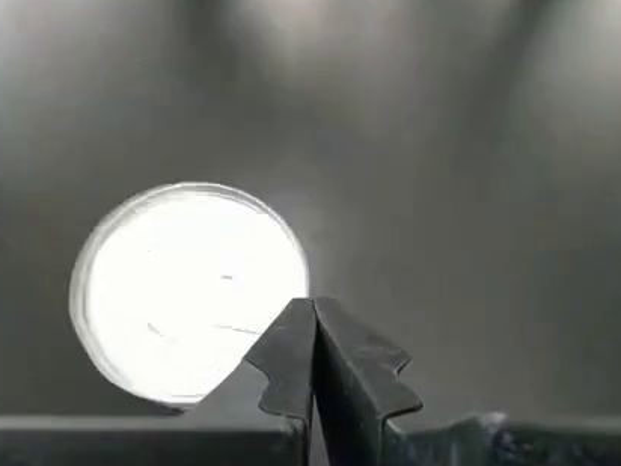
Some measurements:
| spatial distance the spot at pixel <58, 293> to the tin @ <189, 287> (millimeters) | 57 |
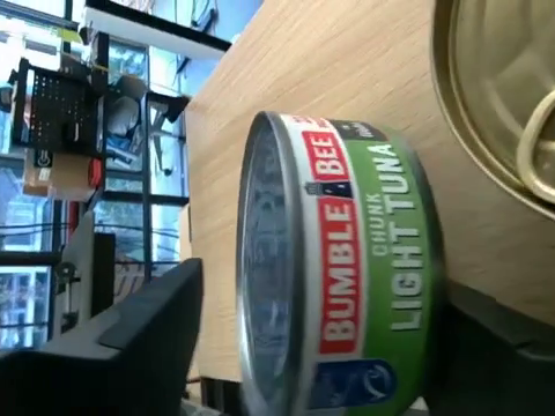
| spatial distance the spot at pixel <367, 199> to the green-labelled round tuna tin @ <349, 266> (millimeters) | 14 |
